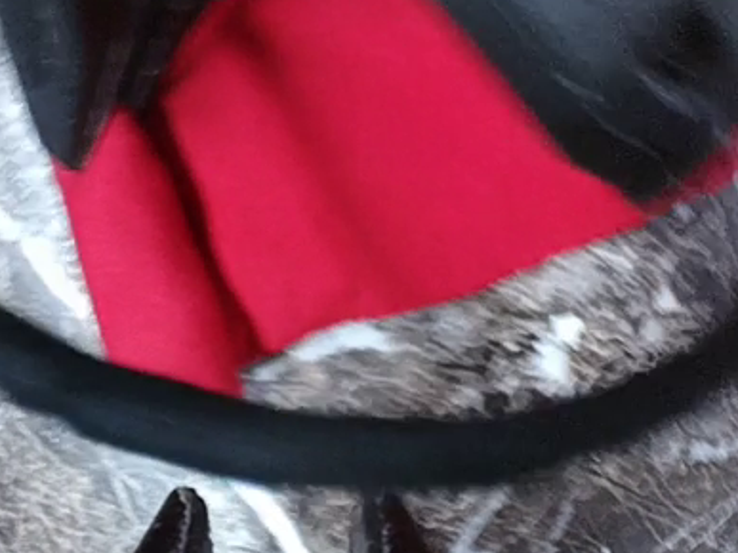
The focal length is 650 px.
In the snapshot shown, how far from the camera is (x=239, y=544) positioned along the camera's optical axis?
13.8 centimetres

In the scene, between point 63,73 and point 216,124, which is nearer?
point 63,73

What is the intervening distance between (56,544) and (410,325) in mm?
101

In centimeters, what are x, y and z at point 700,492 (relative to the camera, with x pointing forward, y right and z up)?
(13.7, 8.0, -5.0)

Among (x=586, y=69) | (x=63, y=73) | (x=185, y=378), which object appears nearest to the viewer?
(x=586, y=69)

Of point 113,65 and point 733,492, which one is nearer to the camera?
point 113,65

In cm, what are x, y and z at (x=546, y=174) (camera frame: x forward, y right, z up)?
(13.6, 3.8, 2.2)

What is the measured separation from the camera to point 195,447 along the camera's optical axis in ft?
0.455

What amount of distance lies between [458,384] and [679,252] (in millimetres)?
60

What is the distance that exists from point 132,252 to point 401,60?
2.74 inches

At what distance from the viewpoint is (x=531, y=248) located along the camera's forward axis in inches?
5.45

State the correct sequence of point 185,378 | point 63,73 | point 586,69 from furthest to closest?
point 185,378 > point 63,73 > point 586,69

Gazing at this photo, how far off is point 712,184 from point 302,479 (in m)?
0.116

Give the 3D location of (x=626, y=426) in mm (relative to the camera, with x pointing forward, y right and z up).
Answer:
(138, 59, -33)

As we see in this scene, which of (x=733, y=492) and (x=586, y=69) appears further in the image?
(x=733, y=492)

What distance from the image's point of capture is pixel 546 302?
0.457 ft

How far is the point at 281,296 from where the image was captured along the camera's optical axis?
0.436 feet

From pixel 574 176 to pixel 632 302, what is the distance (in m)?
0.031

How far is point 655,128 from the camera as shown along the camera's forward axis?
46mm

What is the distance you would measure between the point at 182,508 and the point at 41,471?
0.304 ft

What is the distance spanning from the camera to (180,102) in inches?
5.33

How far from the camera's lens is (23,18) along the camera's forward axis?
0.106 meters

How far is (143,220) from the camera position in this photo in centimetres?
12.5
